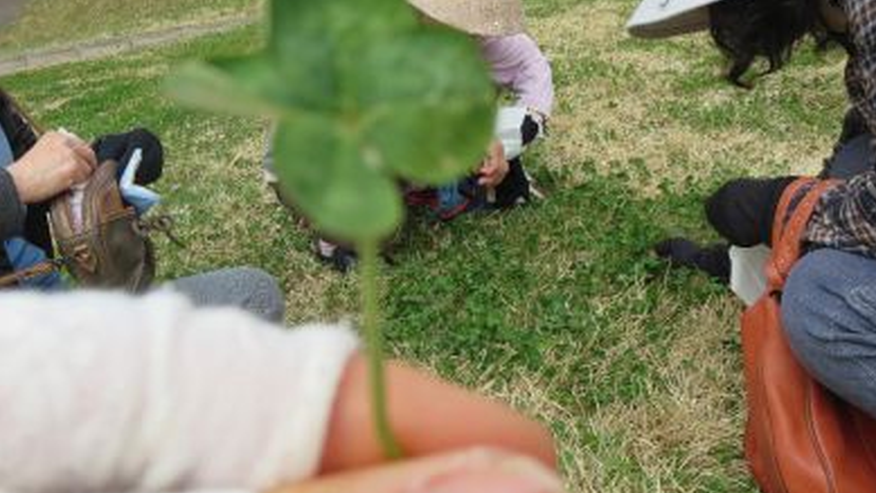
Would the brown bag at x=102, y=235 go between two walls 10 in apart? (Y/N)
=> Y
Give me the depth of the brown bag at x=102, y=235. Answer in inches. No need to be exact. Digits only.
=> 67
